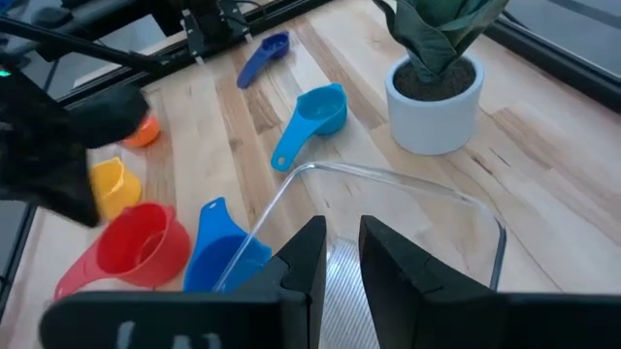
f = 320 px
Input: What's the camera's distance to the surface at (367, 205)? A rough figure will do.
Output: 34 cm.
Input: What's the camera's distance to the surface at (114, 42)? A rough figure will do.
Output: 89 cm.
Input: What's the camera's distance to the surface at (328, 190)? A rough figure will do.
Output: 36 cm.
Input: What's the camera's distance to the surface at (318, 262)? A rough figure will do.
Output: 7 cm.
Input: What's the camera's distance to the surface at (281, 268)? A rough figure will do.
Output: 7 cm.
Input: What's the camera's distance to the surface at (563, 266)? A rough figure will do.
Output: 25 cm.
